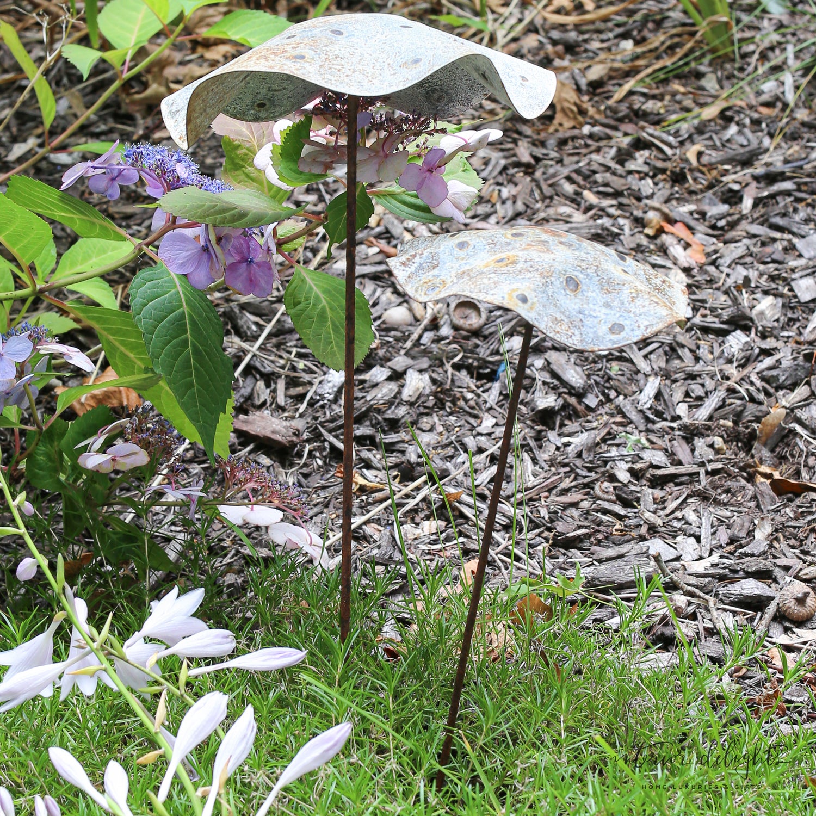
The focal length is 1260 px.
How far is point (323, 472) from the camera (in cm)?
106.7
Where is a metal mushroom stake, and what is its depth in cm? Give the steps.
Position in the image: (377, 78)
Opposite edges: (342, 636), (367, 14)
Size in the image = √((367 - 342)² + (636 - 14)²) = 623 px
True size ≈ 32.7 cm
Depth = focal length · true size / size in the image = 1260 · 32.7 / 623 = 66.1 cm
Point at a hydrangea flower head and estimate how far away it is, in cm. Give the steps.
Position in the image: (169, 170)
Opposite edges: (124, 153), (230, 189)
Size in the image = √((230 - 124)² + (189 - 153)²) = 112 px
True size ≈ 7.0 cm
Depth = focal length · true size / size in the image = 1260 · 7.0 / 112 = 78.8 cm
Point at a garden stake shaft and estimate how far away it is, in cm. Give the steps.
Position in the image: (348, 381)
Opposite edges: (344, 638), (352, 99)
Size in the image = √((352 - 344)² + (638 - 99)²) = 539 px
True size ≈ 31.3 cm
Depth = focal length · true size / size in the image = 1260 · 31.3 / 539 = 73.2 cm
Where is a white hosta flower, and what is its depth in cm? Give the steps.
Position in the image: (255, 661)
Opposite edges: (189, 672), (305, 654)
Size in the image = √((305 - 189)² + (672 - 654)²) = 117 px
True size ≈ 6.2 cm
Depth = focal length · true size / size in the image = 1260 · 6.2 / 117 = 66.8 cm
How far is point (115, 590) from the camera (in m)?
0.883
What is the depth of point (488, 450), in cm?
108.7
